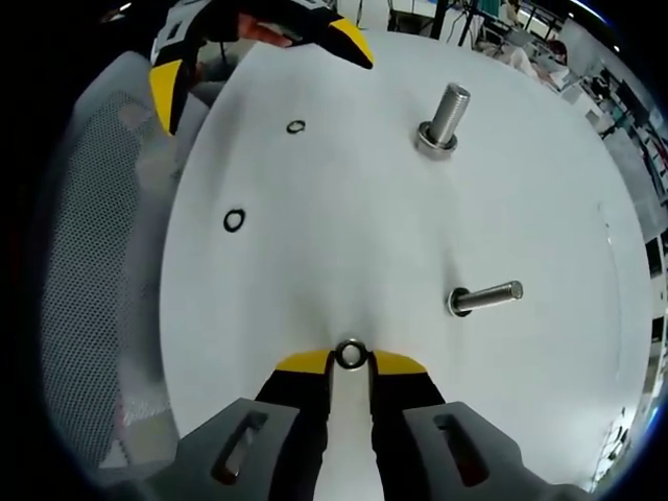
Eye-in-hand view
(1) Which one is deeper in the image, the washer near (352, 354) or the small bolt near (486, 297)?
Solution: the washer
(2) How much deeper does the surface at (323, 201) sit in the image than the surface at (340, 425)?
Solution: 4.1 centimeters
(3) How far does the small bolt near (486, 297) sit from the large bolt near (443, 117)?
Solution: 12.5 centimeters
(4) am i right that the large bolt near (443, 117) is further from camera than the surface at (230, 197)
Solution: no
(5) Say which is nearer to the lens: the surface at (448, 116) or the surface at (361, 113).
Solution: the surface at (448, 116)
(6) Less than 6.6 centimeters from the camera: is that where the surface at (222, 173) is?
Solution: no
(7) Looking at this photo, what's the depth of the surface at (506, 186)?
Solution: 15.5 centimeters
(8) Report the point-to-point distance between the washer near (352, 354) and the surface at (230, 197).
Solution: 14.0 centimeters
